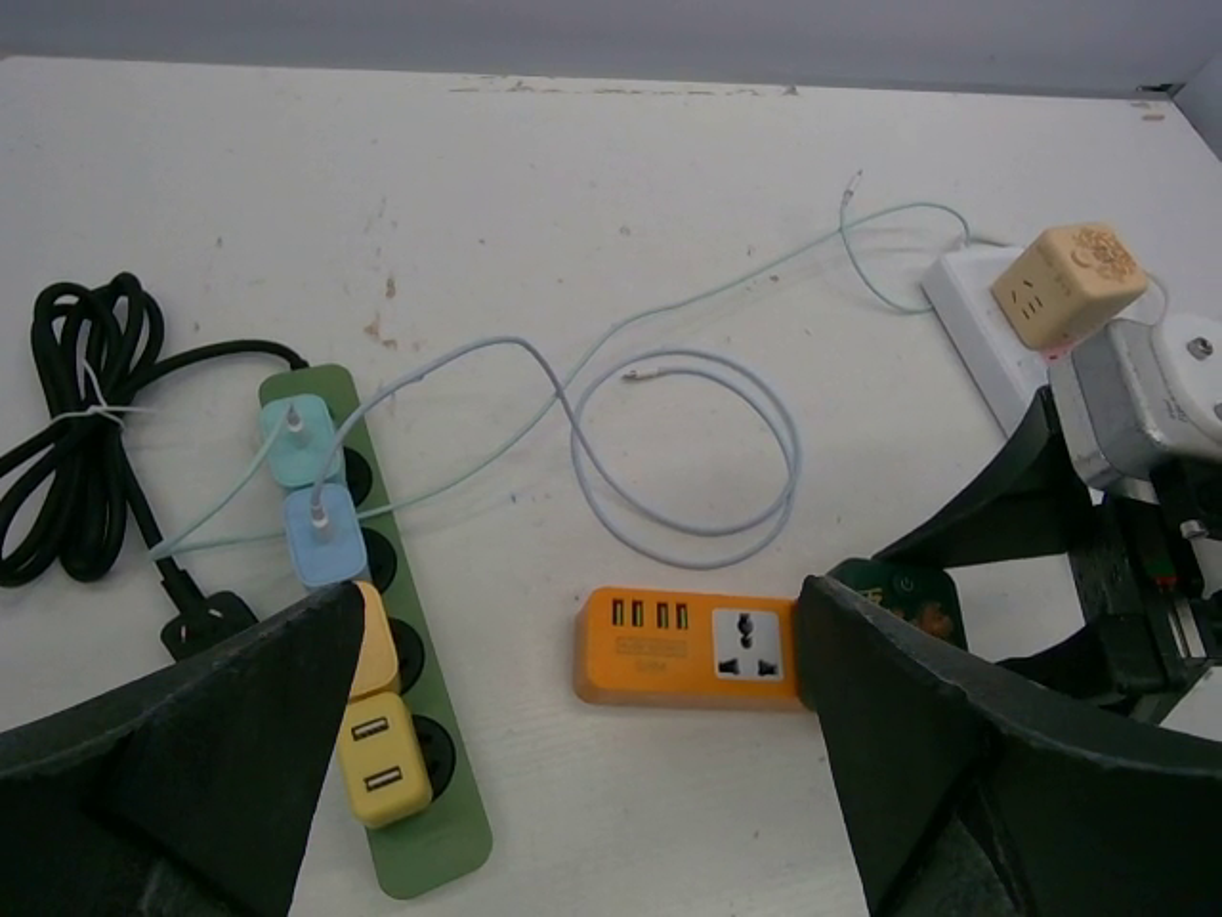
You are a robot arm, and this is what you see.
**Question:** Horizontally in the image, is the orange power strip on the left or the right of the plug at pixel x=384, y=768?
**Answer:** Right

**Question:** With the gripper fingers opening to 1.4 cm, is the plug narrow enough to fit between them?
**Answer:** No

